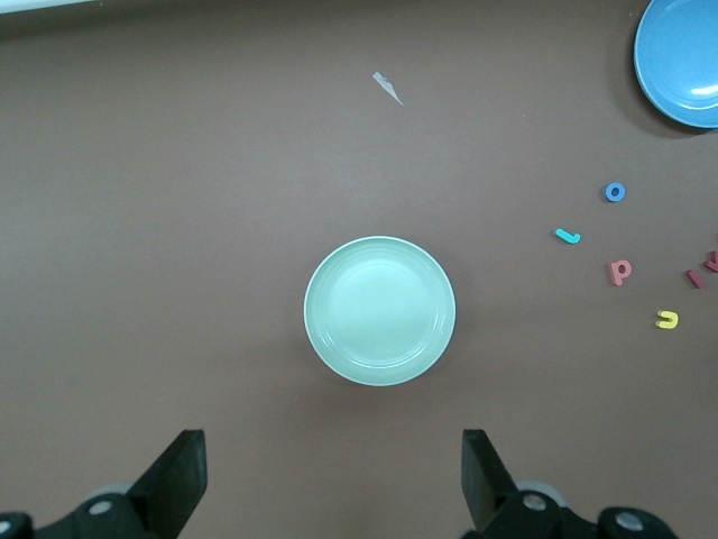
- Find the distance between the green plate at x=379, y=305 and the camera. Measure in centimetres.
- about 58.9 centimetres
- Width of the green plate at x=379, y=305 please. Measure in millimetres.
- about 196 millimetres
